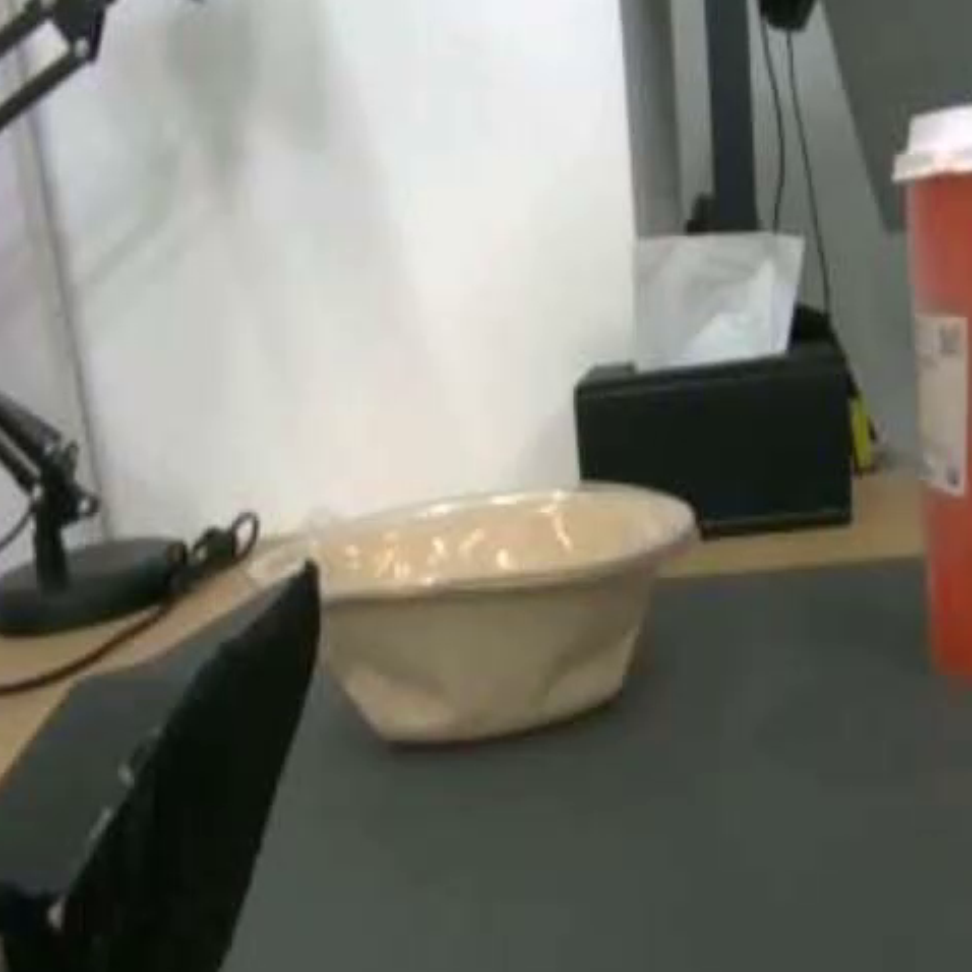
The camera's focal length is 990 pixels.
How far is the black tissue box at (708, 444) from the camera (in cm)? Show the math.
Real span ≈ 19.6 cm
Edges: (581, 457), (848, 431)
Span in pixels = √((848 − 581)² + (457 − 431)²) = 268 px
Depth = focal length × real span ÷ span in pixels = 990 × 19.6 ÷ 268 = 72.4 cm
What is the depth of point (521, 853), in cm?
37.9
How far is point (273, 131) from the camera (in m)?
0.869
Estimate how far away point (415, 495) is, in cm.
91.8
